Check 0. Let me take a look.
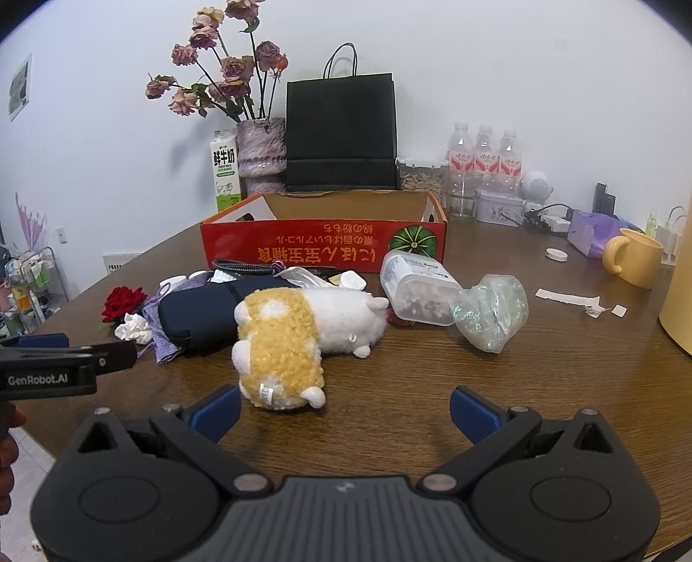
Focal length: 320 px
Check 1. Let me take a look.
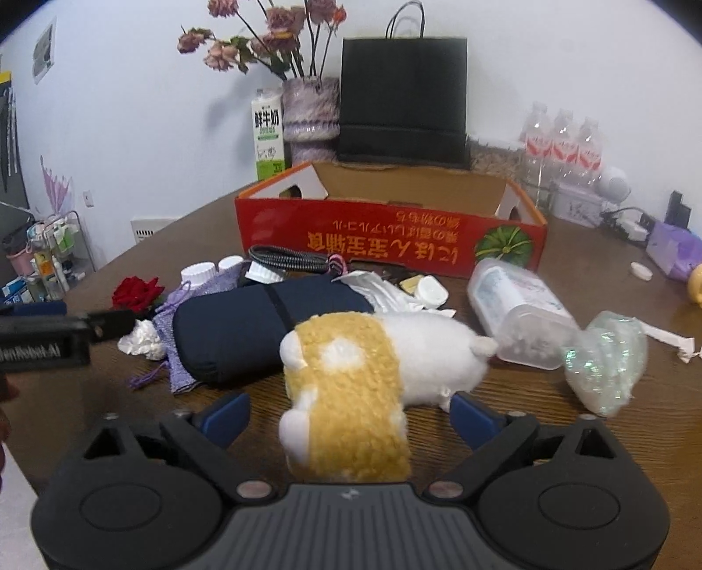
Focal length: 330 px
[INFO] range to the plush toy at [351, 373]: 15 centimetres.
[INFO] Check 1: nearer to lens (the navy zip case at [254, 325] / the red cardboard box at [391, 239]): The navy zip case.
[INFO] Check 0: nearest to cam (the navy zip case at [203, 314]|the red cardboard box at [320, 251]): The navy zip case.
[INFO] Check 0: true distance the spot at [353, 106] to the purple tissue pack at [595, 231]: 57 centimetres.
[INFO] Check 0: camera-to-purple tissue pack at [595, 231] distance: 46 centimetres.
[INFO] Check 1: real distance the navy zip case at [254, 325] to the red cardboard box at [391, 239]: 16 centimetres.
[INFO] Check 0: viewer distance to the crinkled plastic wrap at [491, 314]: 23 centimetres.
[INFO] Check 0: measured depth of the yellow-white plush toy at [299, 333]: 21 centimetres.
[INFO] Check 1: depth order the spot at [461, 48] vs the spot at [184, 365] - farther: The spot at [461, 48].
